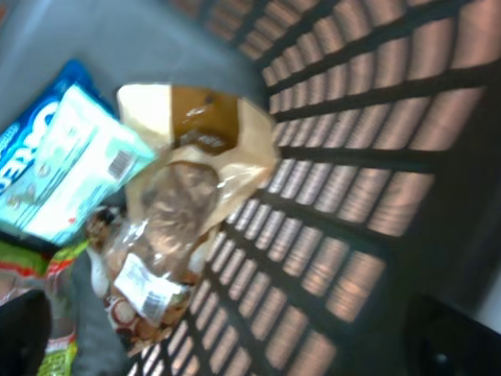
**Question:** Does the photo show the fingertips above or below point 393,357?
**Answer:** Above.

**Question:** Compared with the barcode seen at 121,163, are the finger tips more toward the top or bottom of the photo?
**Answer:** Bottom.

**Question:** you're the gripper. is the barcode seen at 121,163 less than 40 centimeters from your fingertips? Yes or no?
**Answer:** Yes.

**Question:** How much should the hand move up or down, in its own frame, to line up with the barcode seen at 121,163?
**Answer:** 3.4 centimeters down.

